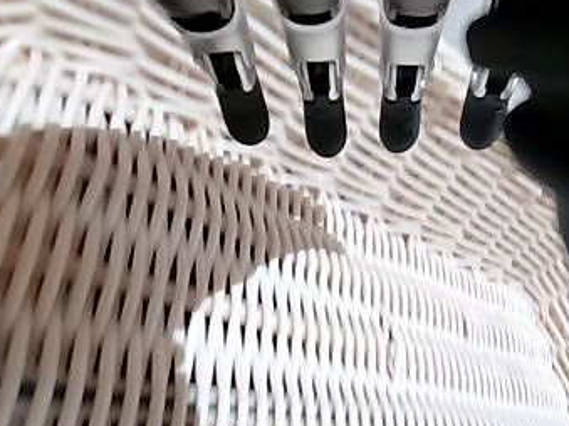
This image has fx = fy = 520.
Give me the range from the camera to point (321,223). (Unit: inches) I'd estimate 8.1 in.
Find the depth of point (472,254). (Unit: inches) Maybe 10.0 in.
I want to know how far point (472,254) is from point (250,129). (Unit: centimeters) It comes to 15.2 cm.
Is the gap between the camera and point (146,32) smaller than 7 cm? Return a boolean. false
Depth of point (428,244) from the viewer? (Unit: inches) Approximately 9.5 in.
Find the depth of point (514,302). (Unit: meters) About 0.260 m from the camera.
